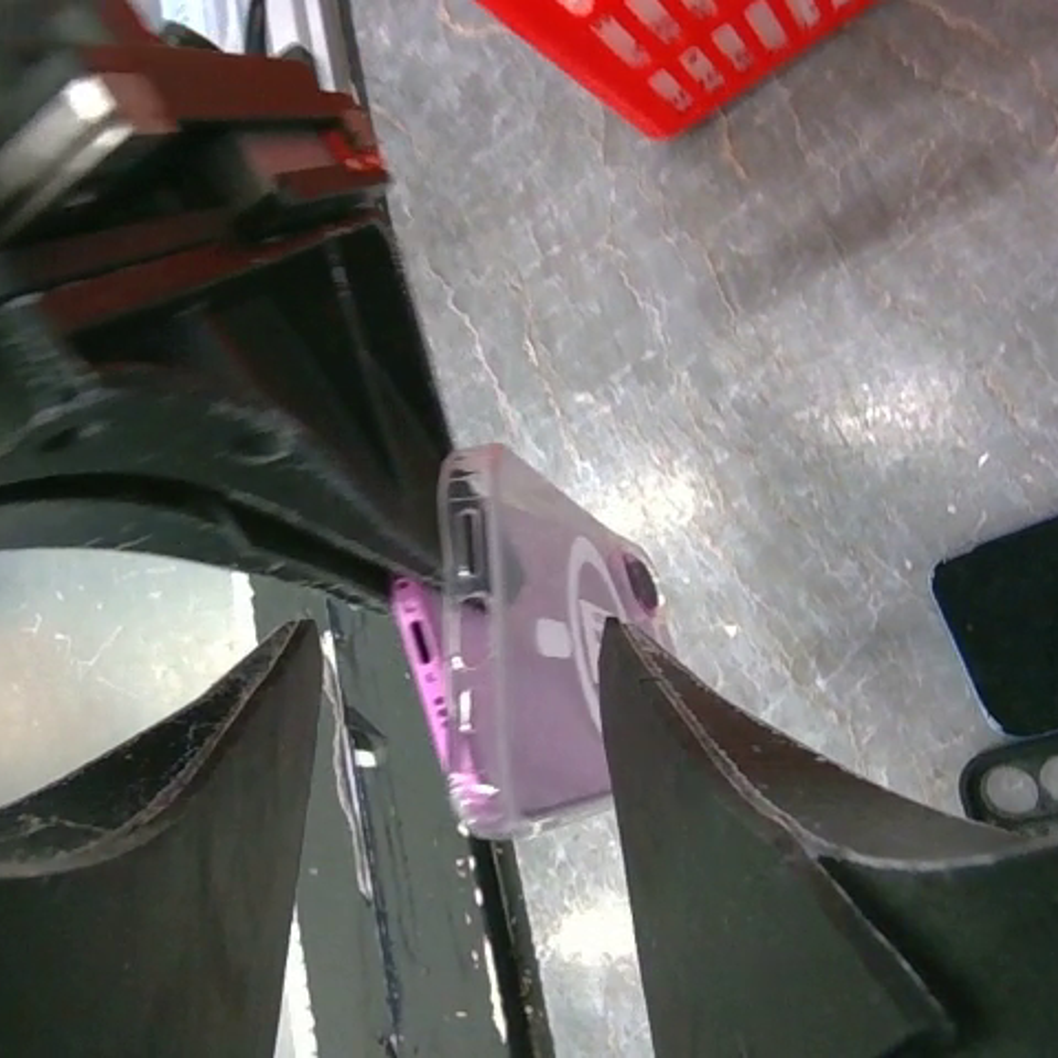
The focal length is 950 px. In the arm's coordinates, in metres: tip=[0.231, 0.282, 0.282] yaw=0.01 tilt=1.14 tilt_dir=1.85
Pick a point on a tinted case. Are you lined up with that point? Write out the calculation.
Tinted case: at (560, 662)
Where the gripper would land if lowered straight down: (809, 678)
Offset right in the picture ~ -0.005 m
Offset up in the picture ~ -0.001 m
Picture right, in the arm's axes = (cos(yaw), sin(yaw)) = (cos(0.01), sin(0.01)) = (1.000, 0.010)
Picture up, in the arm's axes = (-sin(yaw), cos(yaw)) = (-0.010, 1.000)
Move = offset right * picture right + offset up * picture up = -0.005 * (1.000, 0.010) + (-0.001) * (-0.010, 1.000) = (-0.005, -0.001) m
Goal = tip + move = (0.231, 0.282) + (-0.005, -0.001) = (0.226, 0.281) m
Distance to move = sqrt((-0.005)**2 + (-0.001)**2) = 0.005 m
Lined up (within 0.02 m)? 0.005 < 0.02, so yes
